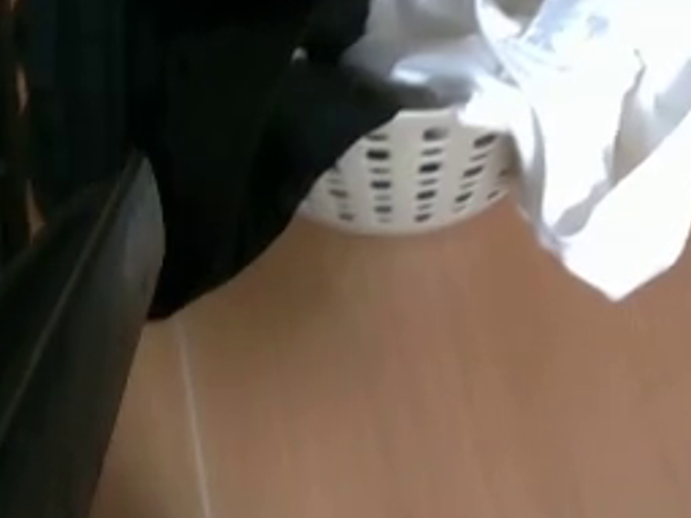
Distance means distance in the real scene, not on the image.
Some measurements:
Input: Distance of point x=82, y=20 relative to point x=212, y=80? Tell me briefly.
Output: As the crow flies, point x=212, y=80 to point x=82, y=20 is 7.2 centimeters.
Input: How far do you reckon point x=98, y=82 is from point x=529, y=489? Answer in a sentence.
Output: Taking depth into account, point x=98, y=82 and point x=529, y=489 are 47.3 centimeters apart.
Input: Compare point x=529, y=489 with point x=491, y=112: which one is closer to the camera? Answer in a sentence.
Output: Point x=529, y=489 and point x=491, y=112 differ in depth, and the closer of them is point x=491, y=112.
Input: What's the camera depth reading for point x=212, y=80? Tell me briefly.
Output: Measured from the camera, point x=212, y=80 is 44.4 centimeters away.
